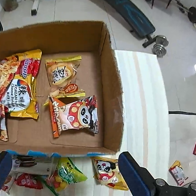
- Tell me the distance from the camera to the spot at (26,128). Round it.
- 0.28 meters.
- Could you check if the yellow panda bag at (107,173) is closer to the camera than 0.54 meters?
- Yes.
- From where this photo was taken, how far away is the yellow biscuit bag at (63,76)? Round it.
- 0.28 meters.
- Estimate the camera's range to the green candy bag at (67,174). Round it.
- 0.25 meters.
- What's the length of the vector from the yellow biscuit bag at (63,76) to the spot at (116,8)? Round it.
- 1.30 meters.
